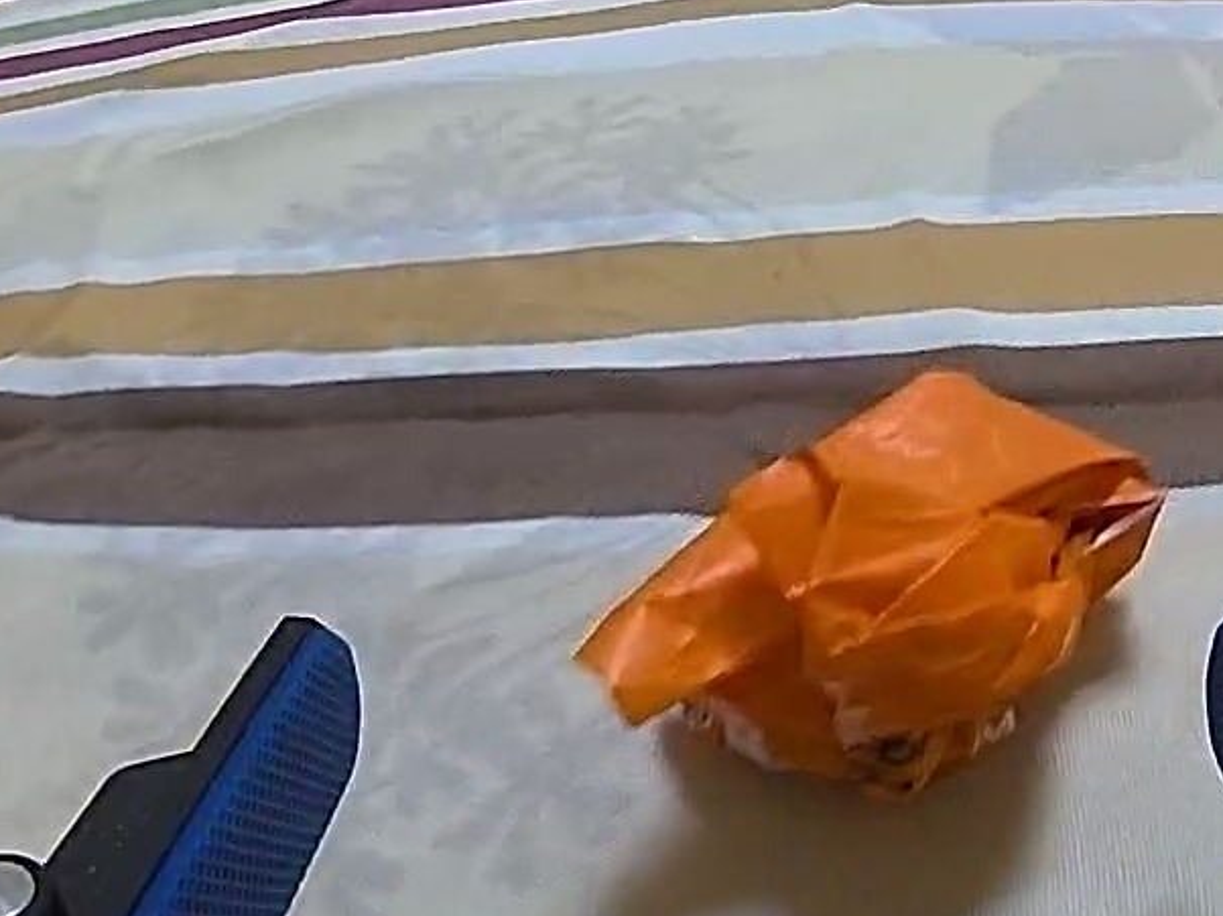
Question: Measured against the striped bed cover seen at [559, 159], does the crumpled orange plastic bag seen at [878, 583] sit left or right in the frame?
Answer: right

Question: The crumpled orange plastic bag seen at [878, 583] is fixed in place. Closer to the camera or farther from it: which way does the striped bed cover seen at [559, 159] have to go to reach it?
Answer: closer

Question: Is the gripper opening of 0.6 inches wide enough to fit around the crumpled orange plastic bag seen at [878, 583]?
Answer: no

